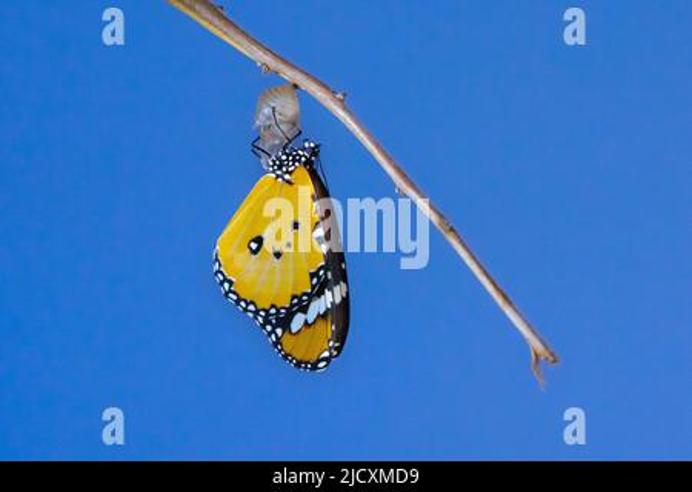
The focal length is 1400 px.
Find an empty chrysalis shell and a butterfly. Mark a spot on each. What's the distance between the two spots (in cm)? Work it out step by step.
Empty chrysalis shell: at (277, 117), depth: about 26.6 cm
Butterfly: at (288, 259), depth: about 27.2 cm
Difference across the image: about 2.7 cm
Depth difference = 27.2 - 26.6 = 0.6 cm
Distance = sqrt(difference across the image^2 + depth difference^2) = sqrt(2.7^2 + 0.6^2) = 2.8 cm
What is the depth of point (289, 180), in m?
0.270
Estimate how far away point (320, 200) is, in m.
0.267
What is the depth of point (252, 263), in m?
0.273
